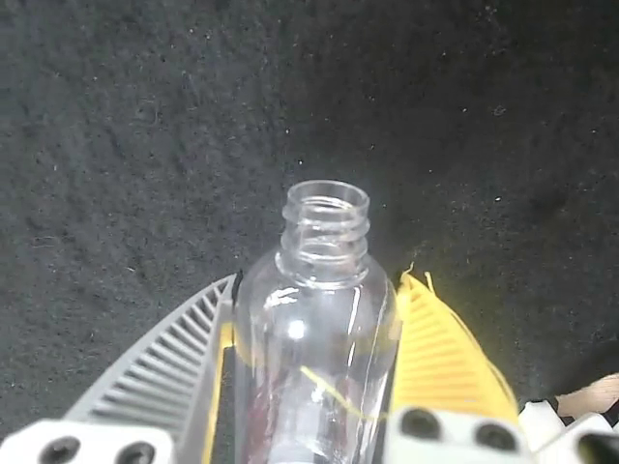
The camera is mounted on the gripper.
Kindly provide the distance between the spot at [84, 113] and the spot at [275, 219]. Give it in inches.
approx. 3.1 in
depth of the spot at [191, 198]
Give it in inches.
approx. 6.7 in
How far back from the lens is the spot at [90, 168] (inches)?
approx. 6.6 in
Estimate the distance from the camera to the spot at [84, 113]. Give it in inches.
approx. 6.3 in
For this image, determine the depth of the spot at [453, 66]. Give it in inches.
approx. 5.9 in
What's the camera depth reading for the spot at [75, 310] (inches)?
approx. 7.6 in
